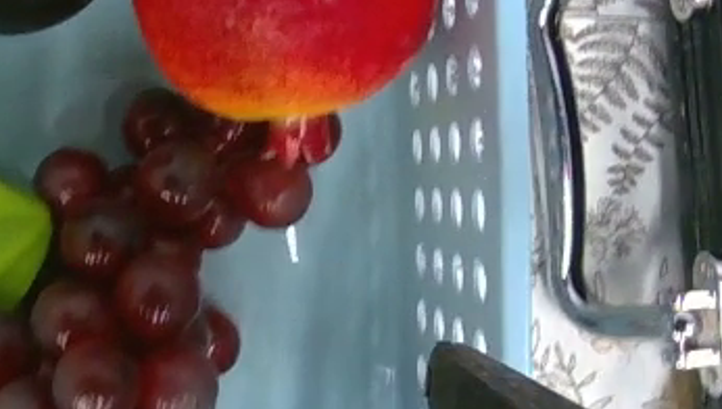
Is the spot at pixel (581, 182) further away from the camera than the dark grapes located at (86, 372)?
Yes.
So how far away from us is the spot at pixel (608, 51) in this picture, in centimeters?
Roughly 27.5 cm.
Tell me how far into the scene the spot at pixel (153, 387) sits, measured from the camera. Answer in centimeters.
Roughly 20.3 cm.
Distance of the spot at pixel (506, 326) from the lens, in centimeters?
Roughly 18.8 cm.
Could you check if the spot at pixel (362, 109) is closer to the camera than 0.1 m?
No.
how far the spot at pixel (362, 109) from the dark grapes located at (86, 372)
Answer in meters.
Roughly 0.112 m.
